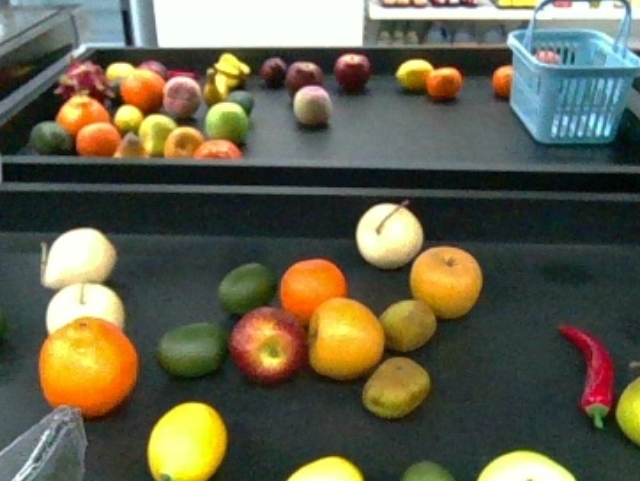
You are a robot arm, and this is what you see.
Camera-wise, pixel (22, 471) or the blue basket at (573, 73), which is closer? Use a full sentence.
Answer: In this photo, of pixel (22, 471) and the blue basket at (573, 73), the one closer to the camera is pixel (22, 471).
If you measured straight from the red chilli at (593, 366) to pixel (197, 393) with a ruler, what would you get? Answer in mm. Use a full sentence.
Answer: A string stretched from the red chilli at (593, 366) to pixel (197, 393) would measure 417 mm.
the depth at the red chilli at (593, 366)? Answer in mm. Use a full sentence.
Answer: The red chilli at (593, 366) appears at a camera distance of 738 mm.
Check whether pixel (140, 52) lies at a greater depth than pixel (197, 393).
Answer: yes
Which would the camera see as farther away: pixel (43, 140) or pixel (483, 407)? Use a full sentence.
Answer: From the camera's viewpoint, the farther of pixel (43, 140) and pixel (483, 407) is pixel (43, 140).
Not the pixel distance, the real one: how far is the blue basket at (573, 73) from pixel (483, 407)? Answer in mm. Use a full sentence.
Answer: In the real scene, the blue basket at (573, 73) and pixel (483, 407) are separated by 876 mm, point to point.
